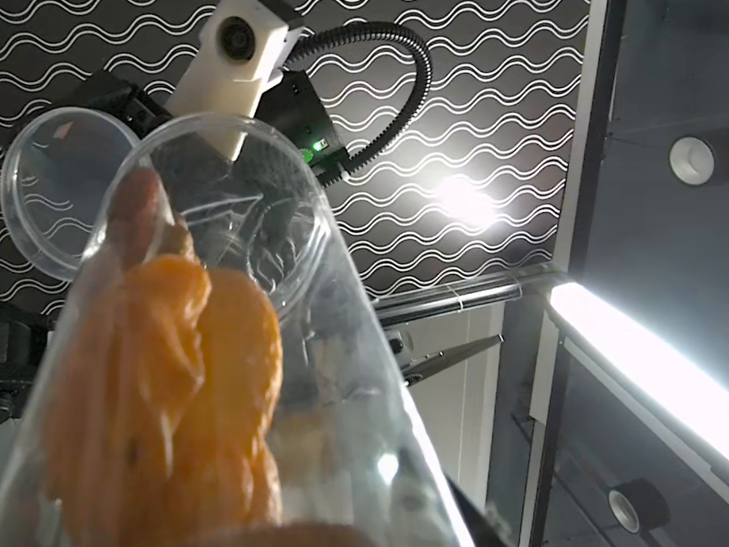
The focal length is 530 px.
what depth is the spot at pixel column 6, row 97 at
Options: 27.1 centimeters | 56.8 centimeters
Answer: 56.8 centimeters
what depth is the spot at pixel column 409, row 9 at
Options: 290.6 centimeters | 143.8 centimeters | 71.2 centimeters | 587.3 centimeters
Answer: 71.2 centimeters
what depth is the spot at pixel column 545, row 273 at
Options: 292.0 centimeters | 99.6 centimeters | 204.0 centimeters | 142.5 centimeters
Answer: 99.6 centimeters
